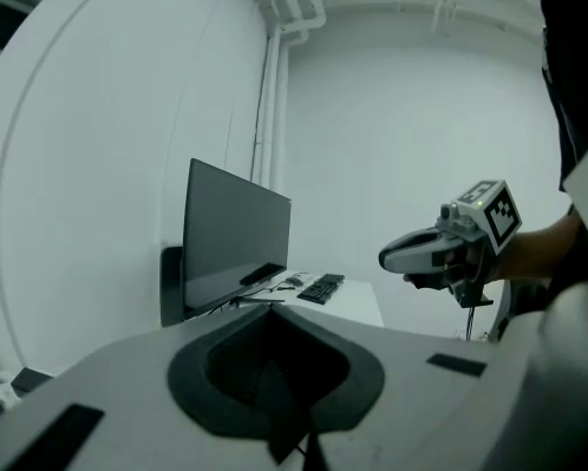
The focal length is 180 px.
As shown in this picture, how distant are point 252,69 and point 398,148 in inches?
44.01

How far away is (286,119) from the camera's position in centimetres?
124.7

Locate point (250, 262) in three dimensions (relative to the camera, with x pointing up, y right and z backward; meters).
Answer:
(-0.098, -0.151, -0.618)

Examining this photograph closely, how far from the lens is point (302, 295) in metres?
0.852

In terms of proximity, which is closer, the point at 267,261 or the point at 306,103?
the point at 267,261

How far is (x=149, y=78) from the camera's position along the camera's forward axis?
0.318 metres

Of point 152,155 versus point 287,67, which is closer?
point 152,155

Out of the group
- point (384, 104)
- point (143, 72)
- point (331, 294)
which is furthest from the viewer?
point (384, 104)

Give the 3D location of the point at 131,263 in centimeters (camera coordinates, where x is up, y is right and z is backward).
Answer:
(-8.9, -43.8, -36.9)

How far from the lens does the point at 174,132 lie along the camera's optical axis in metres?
0.461

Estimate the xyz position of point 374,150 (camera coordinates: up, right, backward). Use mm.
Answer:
(575, 577, -1130)

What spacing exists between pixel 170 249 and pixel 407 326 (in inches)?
61.77

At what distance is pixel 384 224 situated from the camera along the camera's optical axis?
1.185m

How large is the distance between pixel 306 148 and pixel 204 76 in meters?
0.853

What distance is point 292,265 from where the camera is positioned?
136.8 cm

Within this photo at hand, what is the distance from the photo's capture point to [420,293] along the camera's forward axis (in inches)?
46.04

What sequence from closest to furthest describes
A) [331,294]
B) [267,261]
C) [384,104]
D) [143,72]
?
[143,72] < [267,261] < [331,294] < [384,104]

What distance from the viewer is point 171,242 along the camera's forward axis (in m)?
0.503

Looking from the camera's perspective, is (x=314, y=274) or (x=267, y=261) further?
(x=314, y=274)

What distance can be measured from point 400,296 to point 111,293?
1.542 m

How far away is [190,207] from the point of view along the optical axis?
34.8cm

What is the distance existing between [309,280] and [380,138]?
3.529 ft

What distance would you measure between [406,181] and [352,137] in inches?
18.91
